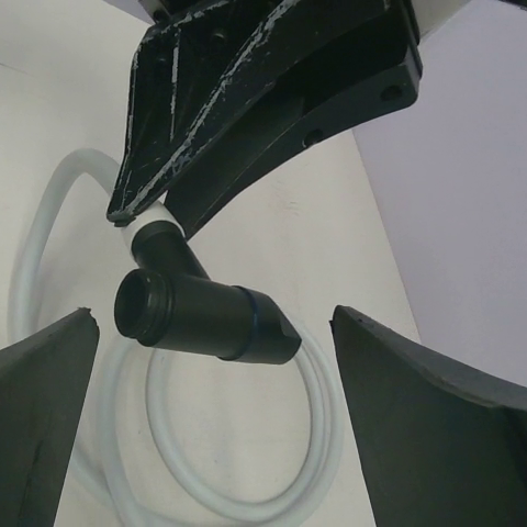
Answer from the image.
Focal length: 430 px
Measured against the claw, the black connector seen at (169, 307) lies left.
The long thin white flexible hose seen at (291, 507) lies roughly 13 in from the fingertips.
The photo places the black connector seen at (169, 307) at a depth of 5 in.
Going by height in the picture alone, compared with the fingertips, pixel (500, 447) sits lower.
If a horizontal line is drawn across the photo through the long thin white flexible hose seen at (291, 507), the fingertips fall above it.
